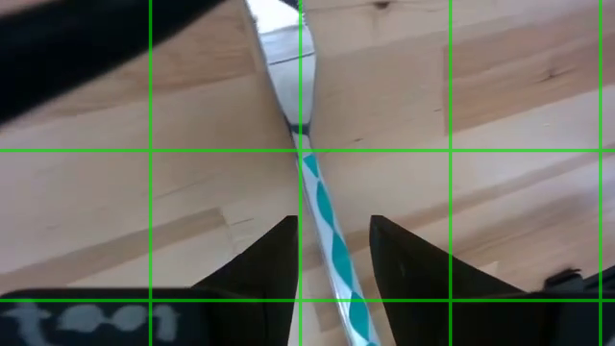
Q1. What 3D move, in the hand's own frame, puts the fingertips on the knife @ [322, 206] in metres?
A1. 0.005 meters left, 0.002 meters up and 0.015 meters forward.

